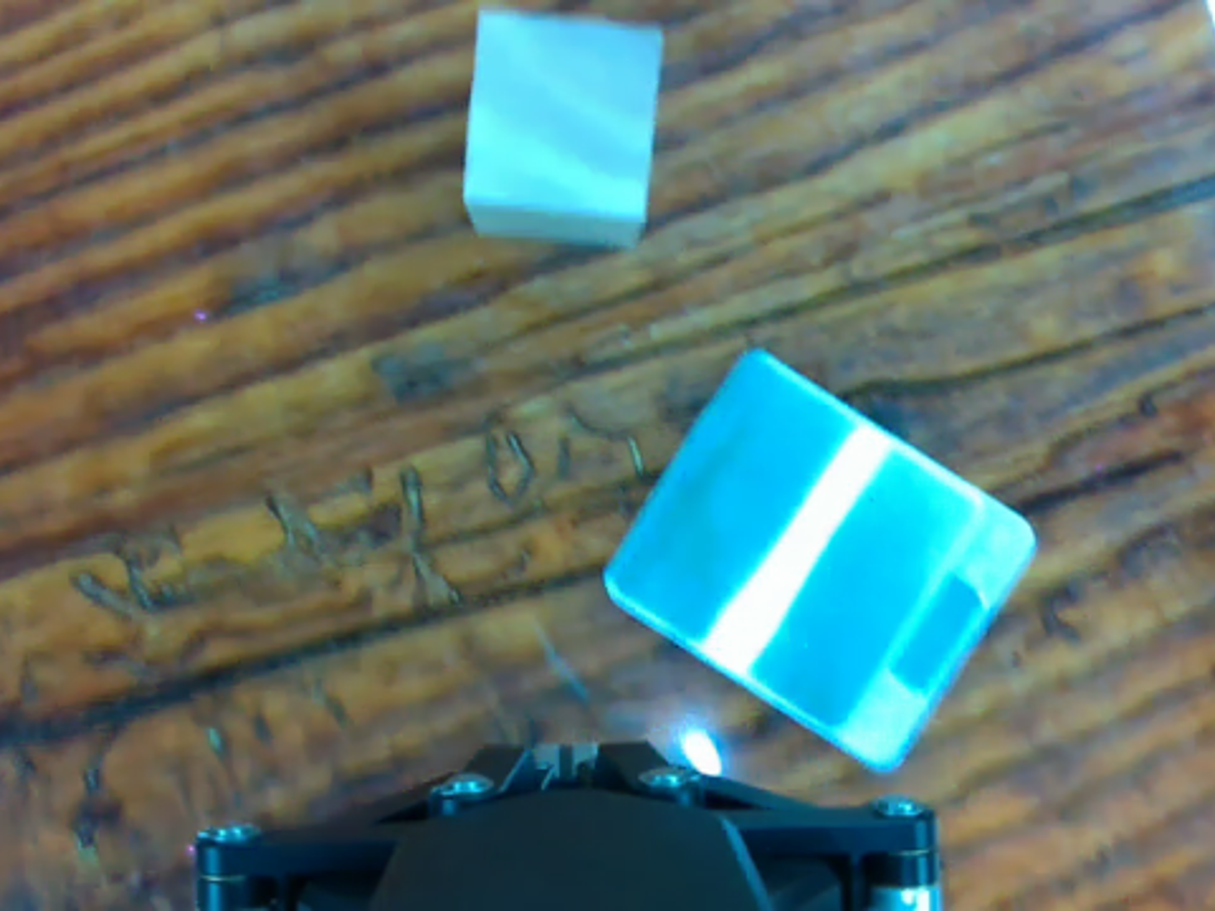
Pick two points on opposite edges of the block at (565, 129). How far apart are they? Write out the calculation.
Actual size ≈ 5.9 cm
Endpoints: (468, 120), (652, 138)
Size in the image = sqrt((652 - 468)^2 + (138 - 120)^2) = 185 px
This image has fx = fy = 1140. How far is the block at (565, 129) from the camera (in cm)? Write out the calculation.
Distance from the camera = focal length * actual size / size in the image = 1140 * 5.9 / 185 = 36.4 cm
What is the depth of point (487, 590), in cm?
42.8
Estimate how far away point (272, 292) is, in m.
0.422
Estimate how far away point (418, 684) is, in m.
0.430
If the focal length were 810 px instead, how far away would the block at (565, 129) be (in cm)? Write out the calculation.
Distance from the camera = focal length * actual size / size in the image = 810 * 5.9 / 185 = 25.8 cm
